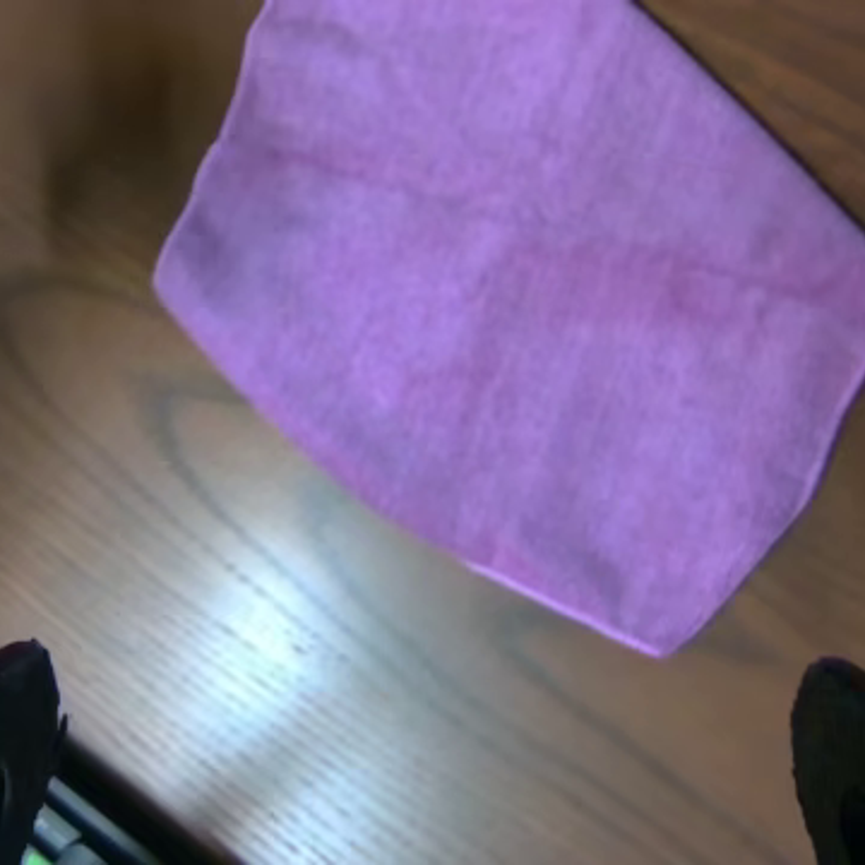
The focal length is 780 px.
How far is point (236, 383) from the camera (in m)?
0.356
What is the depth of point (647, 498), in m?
0.310
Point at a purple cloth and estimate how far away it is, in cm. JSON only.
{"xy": [515, 275], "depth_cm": 33.0}
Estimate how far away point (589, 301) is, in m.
0.322
